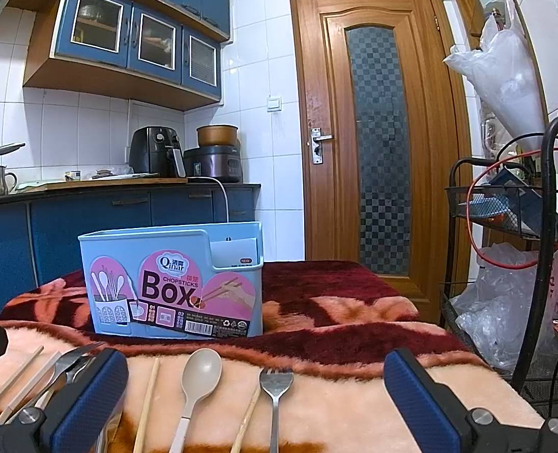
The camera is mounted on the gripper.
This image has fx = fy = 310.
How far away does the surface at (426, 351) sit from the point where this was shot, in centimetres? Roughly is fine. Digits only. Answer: 23
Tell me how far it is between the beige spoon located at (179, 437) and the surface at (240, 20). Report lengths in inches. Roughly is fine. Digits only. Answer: 82
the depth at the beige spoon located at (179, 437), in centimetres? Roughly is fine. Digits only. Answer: 13
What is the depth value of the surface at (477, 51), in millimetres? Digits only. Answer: 535
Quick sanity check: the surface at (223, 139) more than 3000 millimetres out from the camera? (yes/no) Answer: no
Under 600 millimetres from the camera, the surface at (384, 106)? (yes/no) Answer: no
